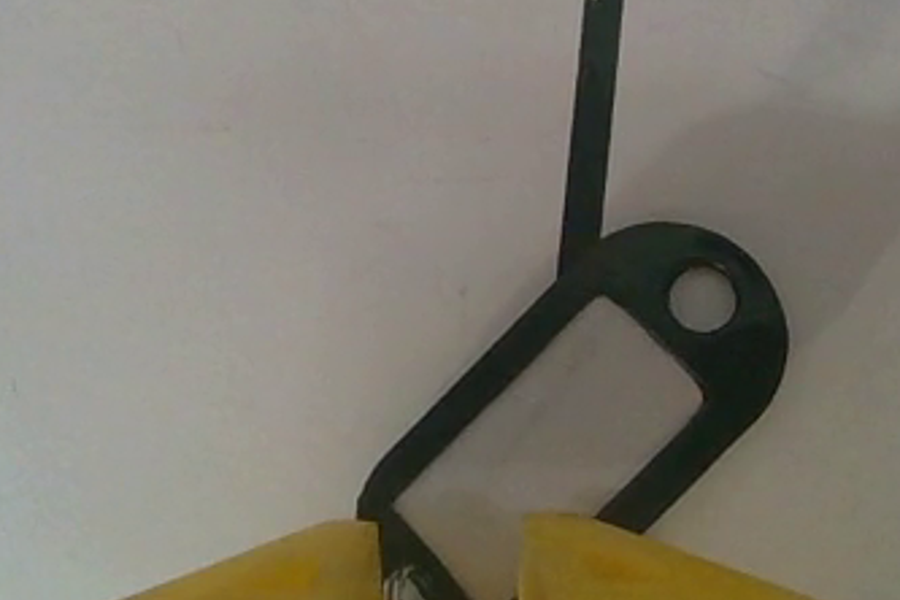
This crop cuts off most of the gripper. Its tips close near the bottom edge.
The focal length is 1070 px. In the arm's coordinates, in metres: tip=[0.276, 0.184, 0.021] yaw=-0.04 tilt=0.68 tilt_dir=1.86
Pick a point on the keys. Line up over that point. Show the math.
Keys: at (579, 425)
Where the gripper would land: (475, 554)
Gap right in the picture ≈ 0.011 m
Gap up in the picture ≈ 0.011 m
Picture right, in the arm's axes = (cos(yaw), sin(yaw)) = (cos(-0.04), sin(-0.04)) = (0.999, -0.040)
Picture up, in the arm's axes = (-sin(yaw), cos(yaw)) = (0.040, 0.999)
Move = gap right × picture right + gap up × picture up = 0.011 × (0.999, -0.040) + 0.011 × (0.040, 0.999) = (0.011, 0.011) m
Target = tip + move = (0.276, 0.184) + (0.011, 0.011) = (0.287, 0.195) m
Distance to move = √(0.011² + 0.011²) = 0.016 m
Lined up already (within 0.02 m)? 0.016 < 0.02, so yes
